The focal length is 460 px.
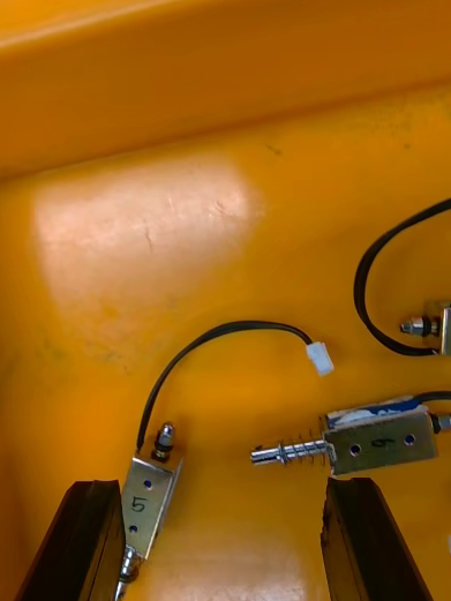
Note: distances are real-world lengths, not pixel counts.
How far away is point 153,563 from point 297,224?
0.403 feet

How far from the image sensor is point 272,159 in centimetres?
13.7

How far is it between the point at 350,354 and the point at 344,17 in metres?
0.092

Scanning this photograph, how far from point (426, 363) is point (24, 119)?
0.428 ft

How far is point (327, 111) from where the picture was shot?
0.133 metres

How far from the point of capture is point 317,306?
14.0 cm

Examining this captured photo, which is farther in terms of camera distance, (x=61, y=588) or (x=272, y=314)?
(x=272, y=314)

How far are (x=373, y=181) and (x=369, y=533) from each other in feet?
0.309

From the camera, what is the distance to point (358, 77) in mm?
116

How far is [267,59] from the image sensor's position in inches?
3.85

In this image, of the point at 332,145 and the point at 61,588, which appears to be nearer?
the point at 61,588

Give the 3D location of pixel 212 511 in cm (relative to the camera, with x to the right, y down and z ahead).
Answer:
(-0.4, 6.9, 15.2)

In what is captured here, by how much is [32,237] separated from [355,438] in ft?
0.388

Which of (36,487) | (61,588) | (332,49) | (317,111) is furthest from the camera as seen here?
(36,487)

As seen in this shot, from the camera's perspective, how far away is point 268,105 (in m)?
0.125

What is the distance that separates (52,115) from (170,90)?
3.0 centimetres

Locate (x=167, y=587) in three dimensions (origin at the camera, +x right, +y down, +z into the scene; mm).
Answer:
(-20, 97, 157)

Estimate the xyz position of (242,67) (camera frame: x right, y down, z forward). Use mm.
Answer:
(4, -53, 100)

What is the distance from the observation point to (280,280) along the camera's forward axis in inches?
5.53

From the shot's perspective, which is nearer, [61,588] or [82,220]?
[61,588]

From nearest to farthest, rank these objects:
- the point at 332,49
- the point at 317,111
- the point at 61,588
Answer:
1. the point at 61,588
2. the point at 332,49
3. the point at 317,111

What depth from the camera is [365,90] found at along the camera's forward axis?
125mm

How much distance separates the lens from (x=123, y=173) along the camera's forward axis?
14.2 centimetres
